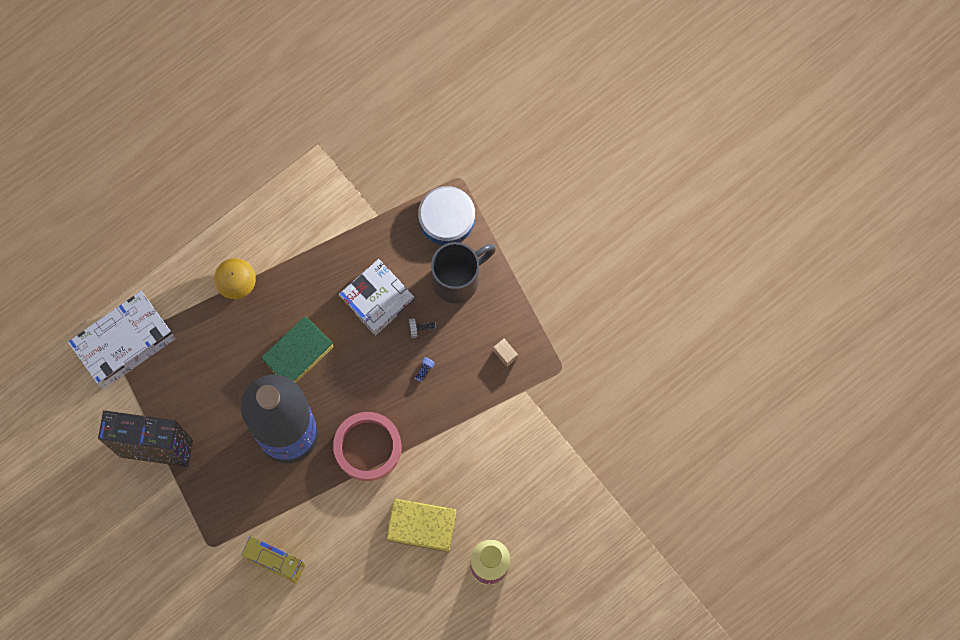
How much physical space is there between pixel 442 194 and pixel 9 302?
3.376 ft

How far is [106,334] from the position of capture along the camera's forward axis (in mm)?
2758

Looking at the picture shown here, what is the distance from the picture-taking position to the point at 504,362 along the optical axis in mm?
2796

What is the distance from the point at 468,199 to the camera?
2828 millimetres

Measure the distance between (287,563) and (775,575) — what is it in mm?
1069

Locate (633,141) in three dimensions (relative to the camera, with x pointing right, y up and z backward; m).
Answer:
(0.287, 0.334, -3.533)

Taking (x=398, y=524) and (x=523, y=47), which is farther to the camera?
(x=523, y=47)

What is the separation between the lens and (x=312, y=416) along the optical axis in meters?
2.689

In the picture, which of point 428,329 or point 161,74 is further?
point 161,74

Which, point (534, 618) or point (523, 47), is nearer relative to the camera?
point (534, 618)

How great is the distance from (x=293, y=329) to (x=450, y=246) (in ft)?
0.864

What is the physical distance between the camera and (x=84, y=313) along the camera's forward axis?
344.9 cm

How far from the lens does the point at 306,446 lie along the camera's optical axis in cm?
270.9

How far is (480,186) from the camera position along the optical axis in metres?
3.511

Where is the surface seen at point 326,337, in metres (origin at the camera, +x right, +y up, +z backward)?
(-0.226, -0.026, -2.785)

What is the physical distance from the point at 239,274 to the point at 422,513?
442mm

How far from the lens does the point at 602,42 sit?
3.576 meters
